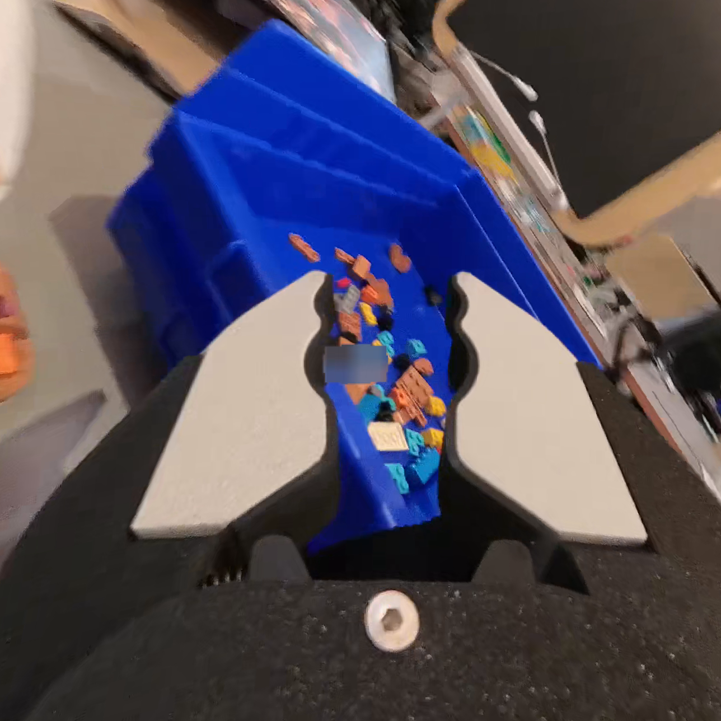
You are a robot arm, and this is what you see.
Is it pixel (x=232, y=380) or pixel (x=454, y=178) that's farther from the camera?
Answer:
Pixel (x=454, y=178)
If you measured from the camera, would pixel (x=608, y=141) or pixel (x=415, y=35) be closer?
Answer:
Pixel (x=608, y=141)
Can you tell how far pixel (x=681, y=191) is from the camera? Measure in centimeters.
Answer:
42.1 centimetres
